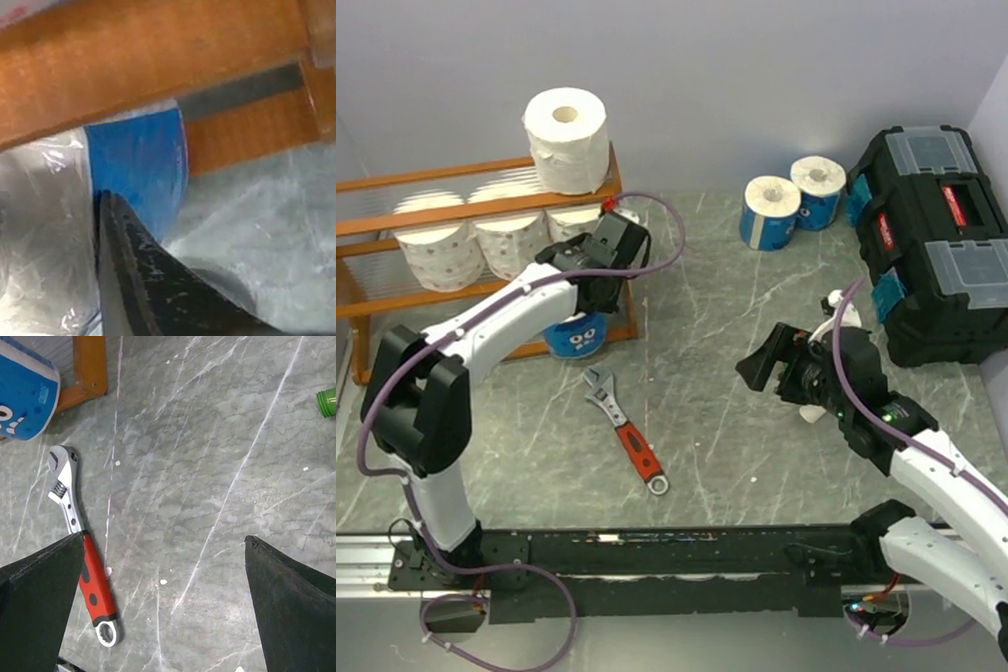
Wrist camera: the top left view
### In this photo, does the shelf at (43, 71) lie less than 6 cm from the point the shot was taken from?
no

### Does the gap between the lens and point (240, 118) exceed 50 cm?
no

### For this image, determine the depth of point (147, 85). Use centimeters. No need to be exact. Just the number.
10

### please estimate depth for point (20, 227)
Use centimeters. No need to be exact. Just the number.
14

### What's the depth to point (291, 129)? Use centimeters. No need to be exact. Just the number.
24

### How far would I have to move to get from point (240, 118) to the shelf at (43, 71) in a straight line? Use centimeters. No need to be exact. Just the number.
14

